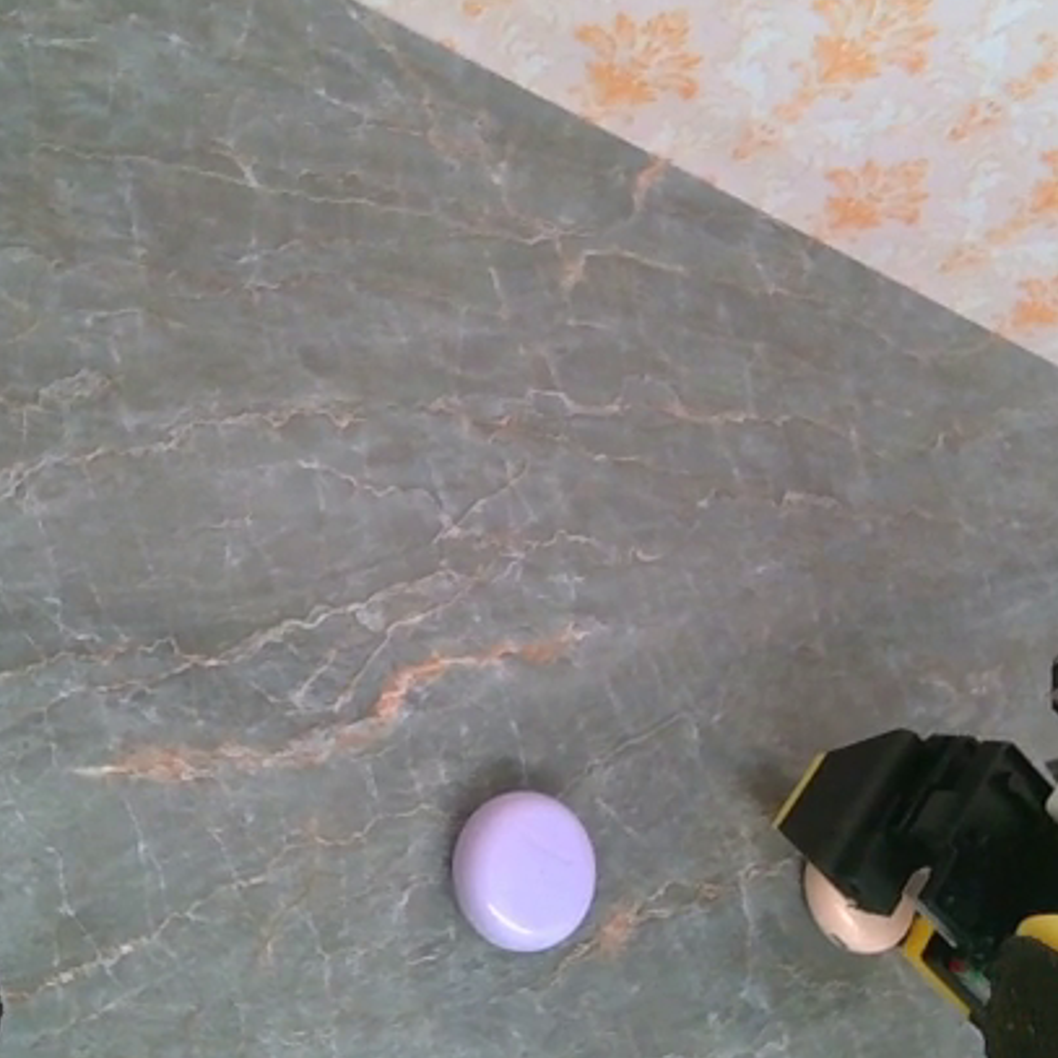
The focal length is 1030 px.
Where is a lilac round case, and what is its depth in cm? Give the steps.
Pixel: (523, 866)
Endpoints: (523, 791), (523, 950)
Apparent size = 950 - 791 = 159 px
True size ≈ 4.8 cm
Distance = focal length · true size / apparent size = 1030 · 4.8 / 159 = 31.1 cm
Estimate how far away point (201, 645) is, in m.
0.308
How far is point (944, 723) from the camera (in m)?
0.468
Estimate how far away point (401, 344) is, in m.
0.374
